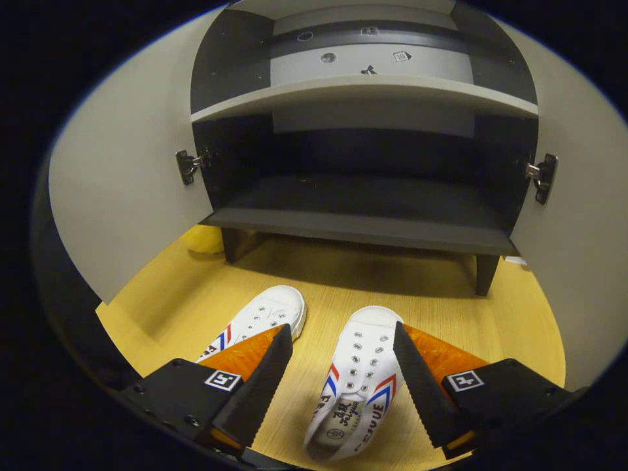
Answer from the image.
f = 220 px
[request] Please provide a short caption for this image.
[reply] A pair of white shoes in front of an open cabinet, seen from a gripper camera.
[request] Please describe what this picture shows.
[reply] A wide-angle view shows two white shoes with red and blue markings on a wood-toned floor, in front of an open cabinet with a dark interior, with orange and black gripper fingers in the foreground.
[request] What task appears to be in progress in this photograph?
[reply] The gripper appears to be picking up white shoes to place them in the open cabinet.
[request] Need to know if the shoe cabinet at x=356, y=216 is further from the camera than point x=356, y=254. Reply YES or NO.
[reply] NO
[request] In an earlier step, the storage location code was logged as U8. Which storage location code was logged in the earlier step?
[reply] U8
